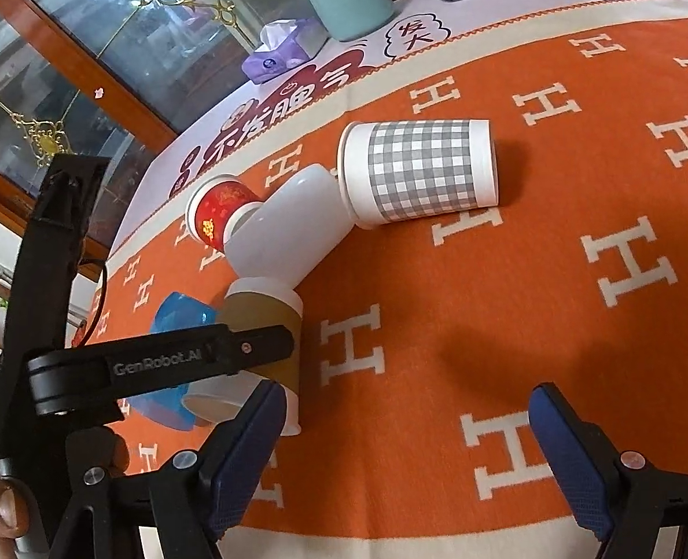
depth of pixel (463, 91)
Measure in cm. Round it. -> roughly 28 centimeters
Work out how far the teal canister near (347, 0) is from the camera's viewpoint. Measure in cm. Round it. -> roughly 42 centimeters
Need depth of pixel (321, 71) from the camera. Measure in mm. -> roughly 474 millimeters
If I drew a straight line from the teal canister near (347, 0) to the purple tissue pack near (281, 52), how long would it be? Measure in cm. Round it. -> roughly 15 centimeters
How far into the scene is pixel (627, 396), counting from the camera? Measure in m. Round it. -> roughly 0.12 meters
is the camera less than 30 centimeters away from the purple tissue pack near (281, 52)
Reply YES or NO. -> NO
